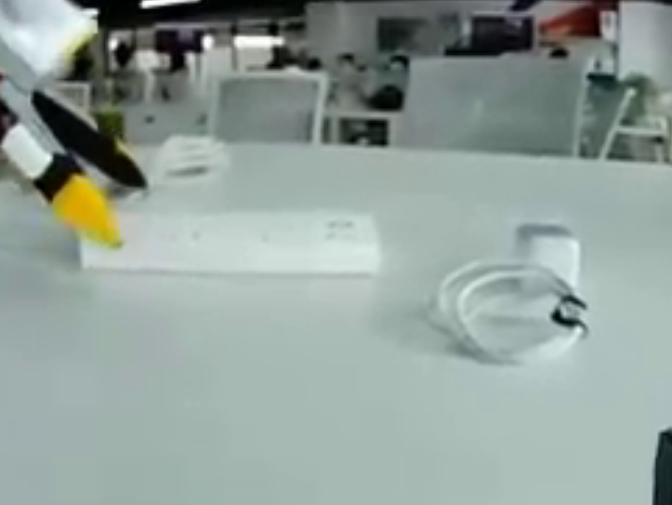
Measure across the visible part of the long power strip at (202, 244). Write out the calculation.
True span ≈ 20.1 cm
Edge pixels: (82, 244), (377, 244)
Apparent span = 377 − 82 = 295 px
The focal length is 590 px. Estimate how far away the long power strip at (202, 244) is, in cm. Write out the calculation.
Depth = focal length × true span ÷ apparent span = 590 × 20.1 ÷ 295 = 40.2 cm
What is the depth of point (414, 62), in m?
1.513
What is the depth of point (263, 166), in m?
0.884
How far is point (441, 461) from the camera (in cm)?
18.5
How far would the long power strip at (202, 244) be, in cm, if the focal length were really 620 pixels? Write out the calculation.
Depth = focal length × true span ÷ apparent span = 620 × 20.1 ÷ 295 = 42.2 cm
